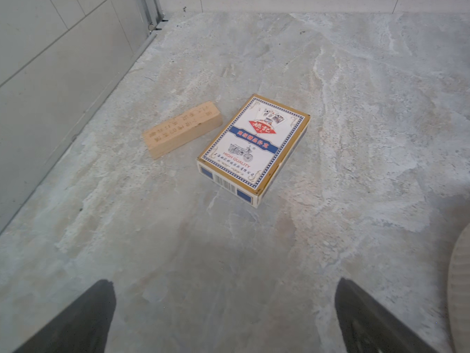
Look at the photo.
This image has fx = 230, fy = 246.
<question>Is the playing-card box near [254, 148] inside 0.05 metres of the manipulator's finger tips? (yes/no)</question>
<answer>no</answer>
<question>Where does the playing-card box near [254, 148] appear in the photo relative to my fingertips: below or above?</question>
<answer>above</answer>
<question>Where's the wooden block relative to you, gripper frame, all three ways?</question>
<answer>left by 0.039 metres, up by 0.008 metres, forward by 0.134 metres</answer>
